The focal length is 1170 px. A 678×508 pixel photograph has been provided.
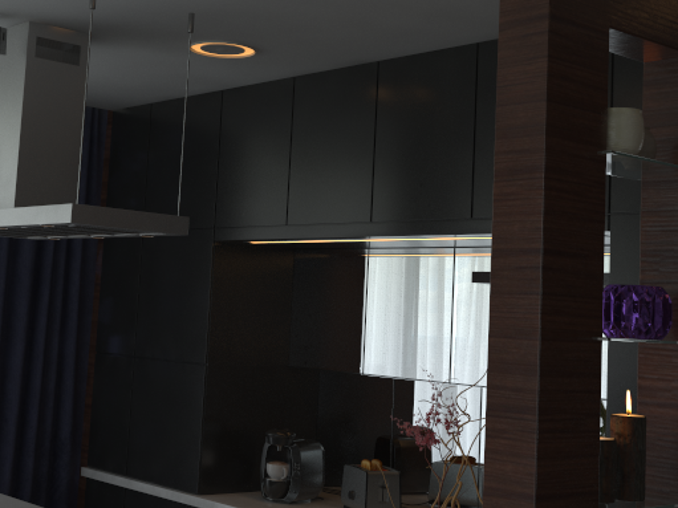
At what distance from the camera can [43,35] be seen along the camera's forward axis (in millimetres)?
4137

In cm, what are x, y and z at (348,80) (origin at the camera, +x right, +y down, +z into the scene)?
(4, -69, 462)

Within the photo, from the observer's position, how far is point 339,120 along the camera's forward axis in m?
4.64

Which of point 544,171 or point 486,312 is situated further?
point 486,312

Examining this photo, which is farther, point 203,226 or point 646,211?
point 203,226

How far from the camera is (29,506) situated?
15.1 ft

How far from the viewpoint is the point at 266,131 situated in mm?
4971

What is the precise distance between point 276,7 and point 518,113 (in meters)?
1.91

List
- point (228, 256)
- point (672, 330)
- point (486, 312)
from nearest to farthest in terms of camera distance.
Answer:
point (672, 330), point (486, 312), point (228, 256)

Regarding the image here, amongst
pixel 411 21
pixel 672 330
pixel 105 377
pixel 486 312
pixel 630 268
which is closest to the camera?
pixel 672 330

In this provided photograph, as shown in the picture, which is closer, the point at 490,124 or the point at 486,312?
the point at 490,124

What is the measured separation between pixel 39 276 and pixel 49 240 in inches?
7.3

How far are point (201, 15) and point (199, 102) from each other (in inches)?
56.6

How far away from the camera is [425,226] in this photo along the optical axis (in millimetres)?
4257

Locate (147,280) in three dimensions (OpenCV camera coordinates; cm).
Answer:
(-91, 13, 555)

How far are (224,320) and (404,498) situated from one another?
1.09m

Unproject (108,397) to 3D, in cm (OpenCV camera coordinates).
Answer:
(-113, 70, 572)

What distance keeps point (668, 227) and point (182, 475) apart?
11.0 ft

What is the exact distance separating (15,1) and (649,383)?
253cm

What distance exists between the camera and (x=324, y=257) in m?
5.35

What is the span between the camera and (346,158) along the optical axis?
4.59m

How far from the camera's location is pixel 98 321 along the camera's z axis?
230 inches

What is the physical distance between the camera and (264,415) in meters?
5.38
